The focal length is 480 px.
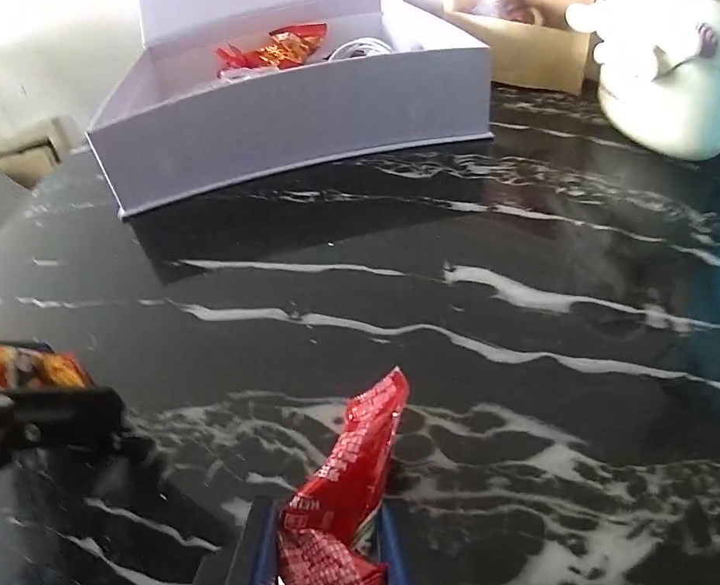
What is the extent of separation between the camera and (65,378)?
0.137m

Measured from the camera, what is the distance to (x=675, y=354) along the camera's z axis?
6.04 inches

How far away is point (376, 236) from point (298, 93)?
0.091 metres

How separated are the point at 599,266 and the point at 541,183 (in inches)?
2.55

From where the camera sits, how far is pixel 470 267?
19.2 cm

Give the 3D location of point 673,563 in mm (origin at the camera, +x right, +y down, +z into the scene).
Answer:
(96, 73, 101)

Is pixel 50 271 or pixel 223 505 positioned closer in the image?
pixel 223 505

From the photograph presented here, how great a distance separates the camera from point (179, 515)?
5.01 inches

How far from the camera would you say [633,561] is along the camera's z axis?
0.104 meters

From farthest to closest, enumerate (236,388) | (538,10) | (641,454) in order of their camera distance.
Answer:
(538,10) > (236,388) > (641,454)

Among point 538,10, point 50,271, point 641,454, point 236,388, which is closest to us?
point 641,454

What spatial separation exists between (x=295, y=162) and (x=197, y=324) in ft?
0.388

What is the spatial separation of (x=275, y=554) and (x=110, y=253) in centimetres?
19.5

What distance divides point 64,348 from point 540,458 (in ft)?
0.653

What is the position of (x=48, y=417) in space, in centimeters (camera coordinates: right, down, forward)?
(-8.8, 3.2, 11.0)

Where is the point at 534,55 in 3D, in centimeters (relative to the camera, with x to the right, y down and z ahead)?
(13.1, -18.4, 31.1)

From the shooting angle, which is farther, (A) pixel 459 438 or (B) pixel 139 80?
(B) pixel 139 80

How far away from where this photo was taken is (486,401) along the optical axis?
147 mm

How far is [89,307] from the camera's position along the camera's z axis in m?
0.202

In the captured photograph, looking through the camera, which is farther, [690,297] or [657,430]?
[690,297]

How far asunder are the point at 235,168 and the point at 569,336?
7.48 inches

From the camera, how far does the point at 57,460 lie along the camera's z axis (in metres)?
0.144

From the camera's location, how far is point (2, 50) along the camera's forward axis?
2.203 feet
